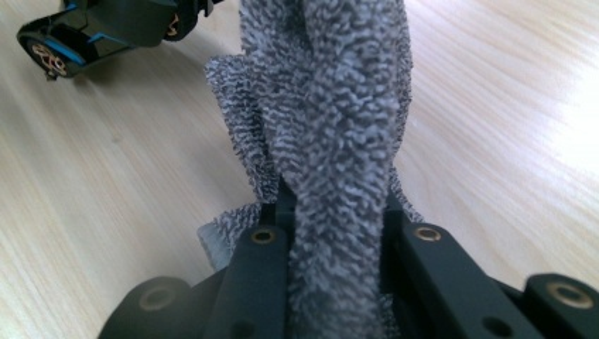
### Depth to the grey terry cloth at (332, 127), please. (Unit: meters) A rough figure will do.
0.07

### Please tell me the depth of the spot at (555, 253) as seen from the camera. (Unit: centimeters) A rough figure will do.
14

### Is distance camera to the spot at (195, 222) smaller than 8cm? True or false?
False.

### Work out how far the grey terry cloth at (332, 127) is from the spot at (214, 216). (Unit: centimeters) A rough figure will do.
9

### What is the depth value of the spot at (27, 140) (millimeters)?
160

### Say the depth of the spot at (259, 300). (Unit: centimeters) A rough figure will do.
5

